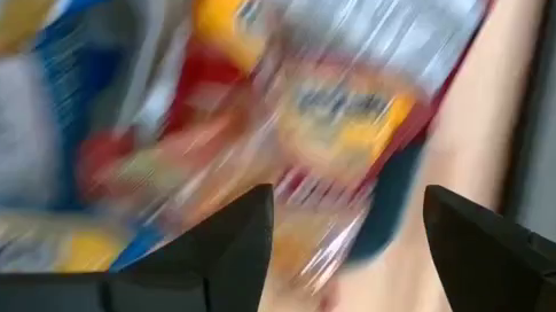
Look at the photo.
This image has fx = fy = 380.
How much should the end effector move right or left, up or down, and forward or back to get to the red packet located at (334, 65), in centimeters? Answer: 0.4 cm to the left, 3.1 cm up and 5.0 cm forward.
